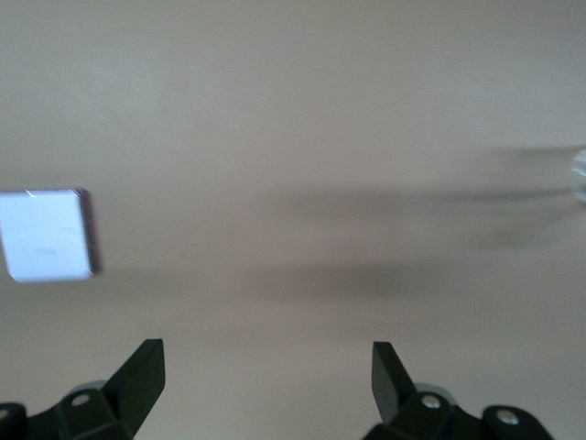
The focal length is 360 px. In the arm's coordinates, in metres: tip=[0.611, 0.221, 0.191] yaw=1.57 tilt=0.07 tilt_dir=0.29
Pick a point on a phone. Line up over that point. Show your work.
Phone: at (48, 234)
Where the gripper would land: (278, 245)
Offset right in the image ≈ -0.217 m
Offset up in the image ≈ 0.020 m
Image right, in the arm's axes = (cos(yaw), sin(yaw)) = (cos(1.57), sin(1.57)) = (0.001, 1.000)
Image up, in the arm's axes = (-sin(yaw), cos(yaw)) = (-1.000, 0.001)
Move = offset right × image right + offset up × image up = -0.217 × (0.001, 1.000) + 0.020 × (-1.000, 0.001) = (-0.020, -0.217) m
New position = tip + move = (0.611, 0.221) + (-0.020, -0.217) = (0.591, 0.004) m
Distance to move = √((-0.020)² + (-0.217)²) = 0.218 m
Lined up before moving (within 0.02 m)? 0.218 ≥ 0.02, so no
